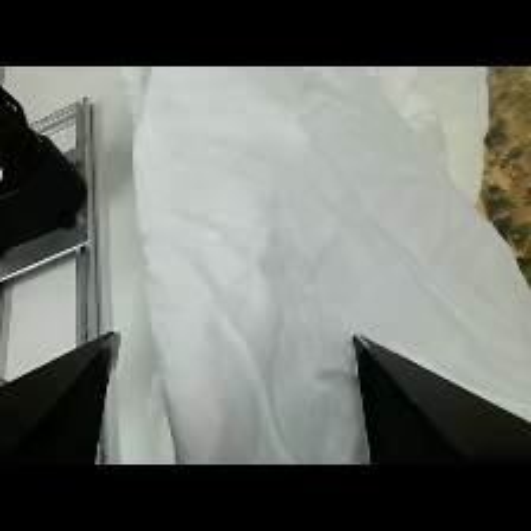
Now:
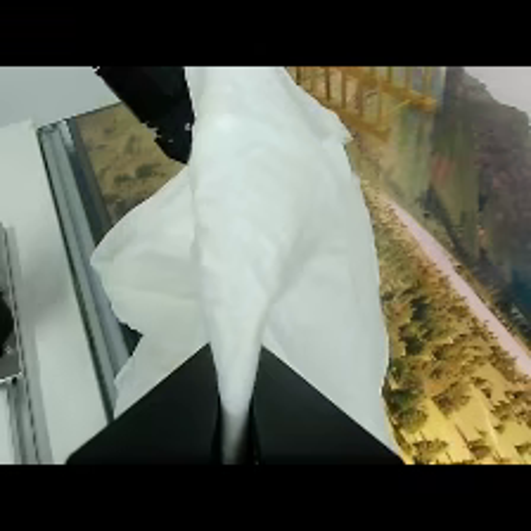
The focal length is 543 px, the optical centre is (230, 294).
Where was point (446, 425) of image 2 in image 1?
out of view
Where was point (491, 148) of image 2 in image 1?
out of view
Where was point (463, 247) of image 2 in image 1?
out of view
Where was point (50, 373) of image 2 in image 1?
[119, 243]
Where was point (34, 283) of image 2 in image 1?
[113, 156]
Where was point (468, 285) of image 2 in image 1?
out of view
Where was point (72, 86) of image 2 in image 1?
out of view
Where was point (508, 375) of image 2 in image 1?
out of view
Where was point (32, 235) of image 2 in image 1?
[116, 108]
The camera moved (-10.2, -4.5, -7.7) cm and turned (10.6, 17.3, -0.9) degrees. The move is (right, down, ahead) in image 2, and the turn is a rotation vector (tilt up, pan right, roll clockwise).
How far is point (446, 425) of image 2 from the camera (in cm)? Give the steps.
In image 1: out of view, so can't triangulate
Estimated depth ≈ 56.6 cm
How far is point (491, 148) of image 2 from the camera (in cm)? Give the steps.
In image 1: out of view, so can't triangulate
Estimated depth ≈ 84.2 cm
